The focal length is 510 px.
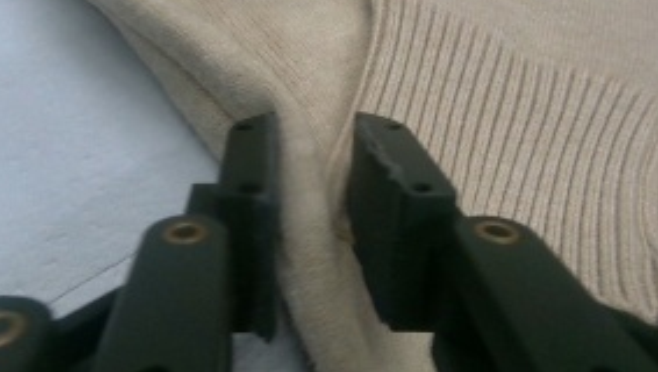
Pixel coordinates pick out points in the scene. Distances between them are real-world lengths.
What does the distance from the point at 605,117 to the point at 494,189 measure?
4.6 cm

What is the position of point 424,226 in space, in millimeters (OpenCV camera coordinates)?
(14, 6, 79)

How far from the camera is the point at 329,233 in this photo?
3.77 inches

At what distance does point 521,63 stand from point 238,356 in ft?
0.33

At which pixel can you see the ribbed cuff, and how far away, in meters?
(531,149), 0.129 meters

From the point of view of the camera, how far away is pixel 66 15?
0.12 m

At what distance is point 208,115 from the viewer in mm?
103

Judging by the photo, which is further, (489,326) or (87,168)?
(87,168)

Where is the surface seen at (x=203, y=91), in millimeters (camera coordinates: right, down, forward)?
(-26, -19, 104)

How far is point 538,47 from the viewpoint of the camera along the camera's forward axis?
0.459 ft

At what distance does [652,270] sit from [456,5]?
3.07 inches

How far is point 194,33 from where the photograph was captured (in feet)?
0.33

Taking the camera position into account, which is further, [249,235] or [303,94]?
[303,94]

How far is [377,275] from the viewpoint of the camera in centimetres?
8.7

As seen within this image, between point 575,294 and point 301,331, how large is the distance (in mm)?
45

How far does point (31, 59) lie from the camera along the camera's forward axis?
0.11 metres

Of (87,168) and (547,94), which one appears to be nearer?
(87,168)

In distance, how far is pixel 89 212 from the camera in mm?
100
